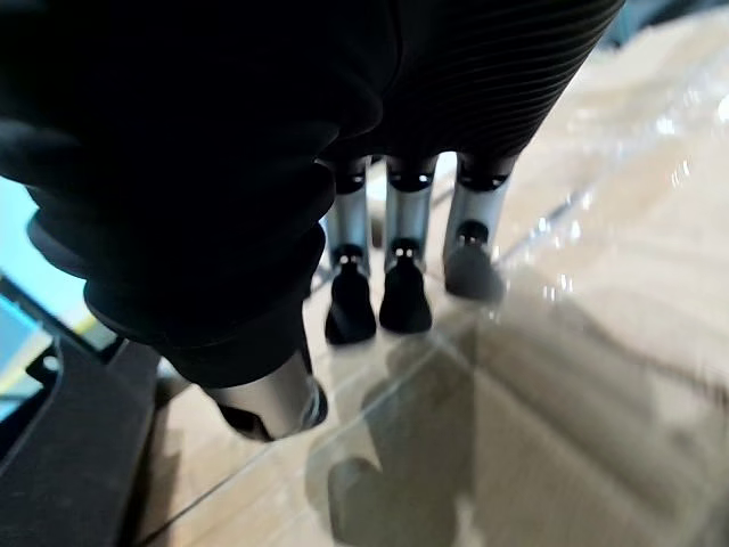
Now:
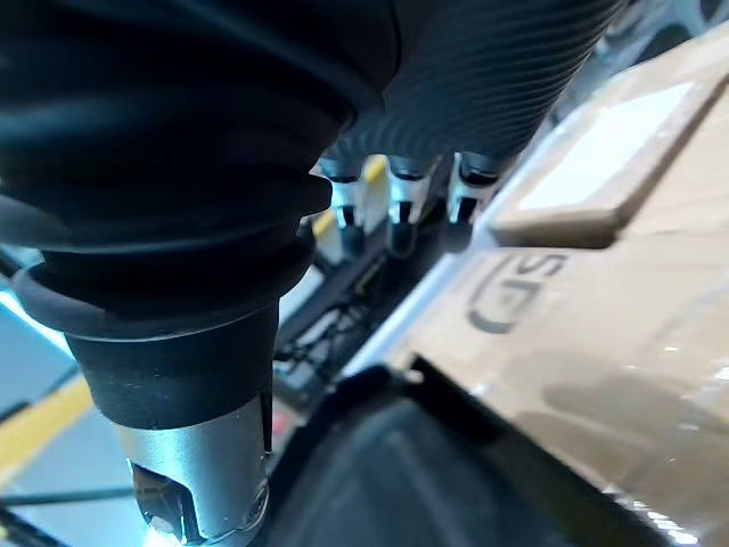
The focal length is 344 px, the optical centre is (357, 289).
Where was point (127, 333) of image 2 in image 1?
on the gripper
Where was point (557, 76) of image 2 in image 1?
on the gripper
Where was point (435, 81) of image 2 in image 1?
on the gripper
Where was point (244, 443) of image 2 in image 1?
on the gripper
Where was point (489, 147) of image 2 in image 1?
on the gripper
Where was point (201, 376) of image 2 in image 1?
on the gripper
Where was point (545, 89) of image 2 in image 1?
on the gripper
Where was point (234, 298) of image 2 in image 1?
on the gripper
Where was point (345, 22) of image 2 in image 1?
on the gripper
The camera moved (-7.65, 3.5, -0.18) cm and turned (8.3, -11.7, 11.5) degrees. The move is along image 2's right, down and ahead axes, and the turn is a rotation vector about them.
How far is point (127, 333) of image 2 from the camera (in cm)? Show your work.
Same point in image 1: it moves with the camera, so can't triangulate
Depth by eye: about 5.2 cm
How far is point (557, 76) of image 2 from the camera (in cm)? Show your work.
Same point in image 1: it moves with the camera, so can't triangulate
Depth by eye: about 7.4 cm
